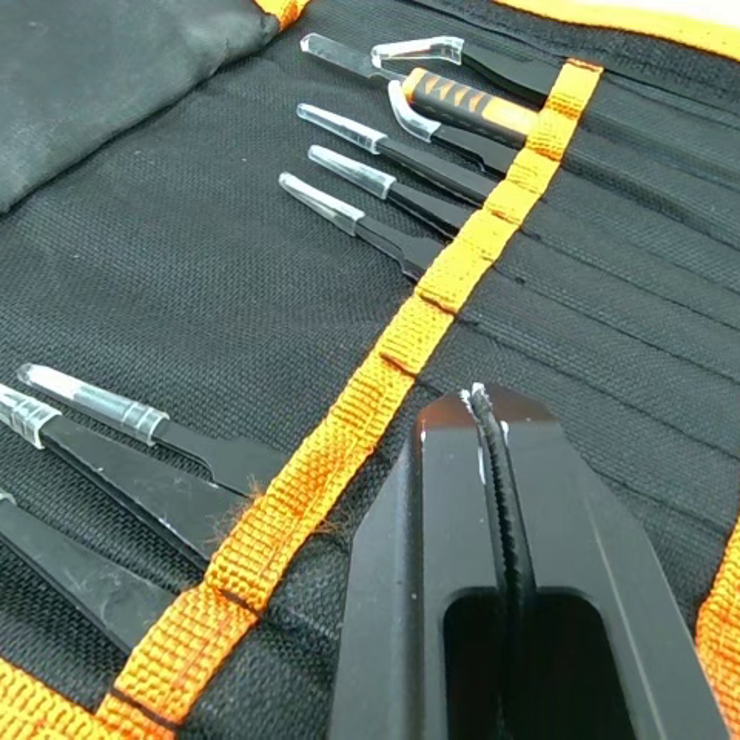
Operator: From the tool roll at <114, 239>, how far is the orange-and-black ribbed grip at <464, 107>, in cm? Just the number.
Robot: 9.3
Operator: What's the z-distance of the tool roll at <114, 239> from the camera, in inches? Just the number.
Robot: 5.2
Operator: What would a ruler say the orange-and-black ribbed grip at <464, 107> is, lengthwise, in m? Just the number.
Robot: 0.037
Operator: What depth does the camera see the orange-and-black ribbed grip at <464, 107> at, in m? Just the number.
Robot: 0.159
